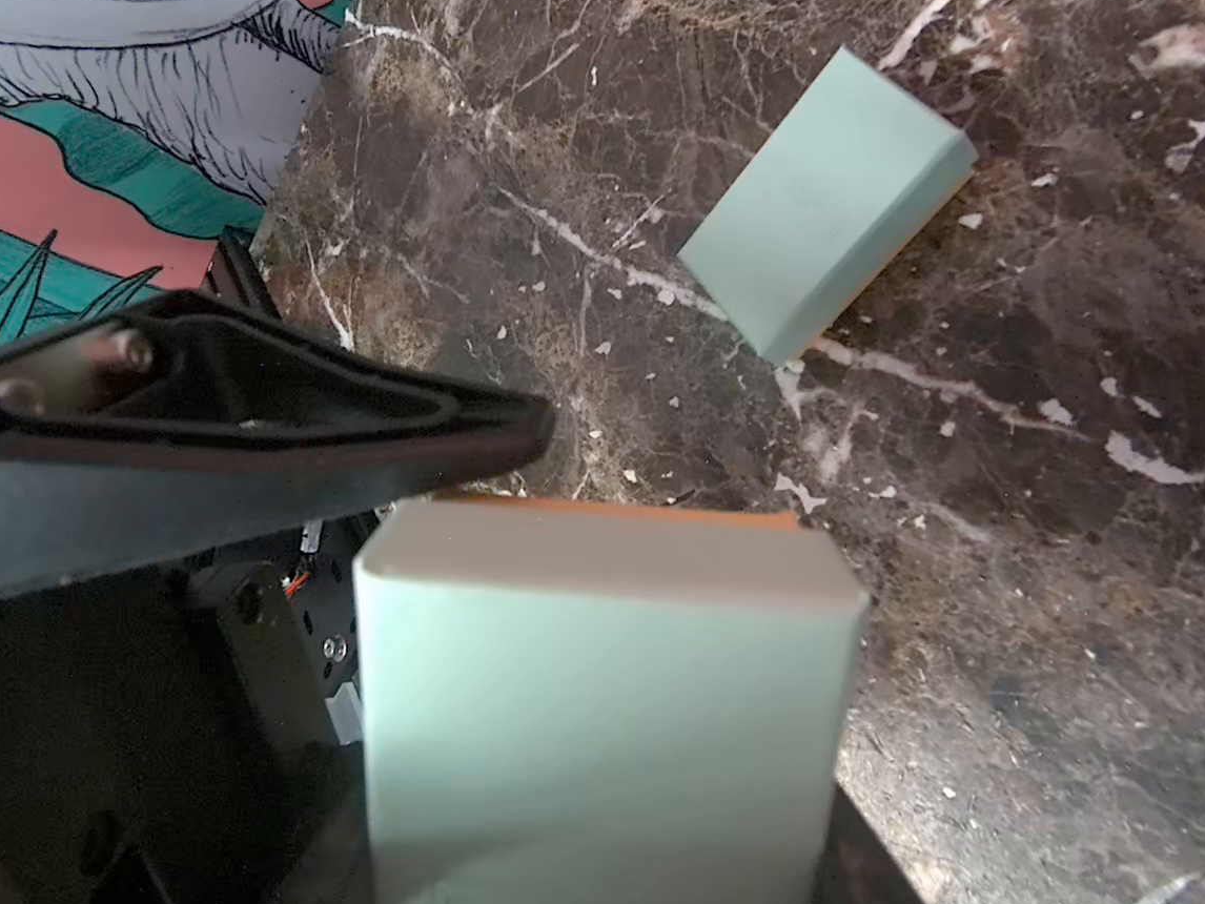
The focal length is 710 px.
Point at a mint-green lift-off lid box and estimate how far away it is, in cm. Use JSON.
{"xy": [862, 162], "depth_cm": 21.3}
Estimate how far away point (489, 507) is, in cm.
8.6
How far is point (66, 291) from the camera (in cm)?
60.0
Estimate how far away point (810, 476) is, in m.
0.240
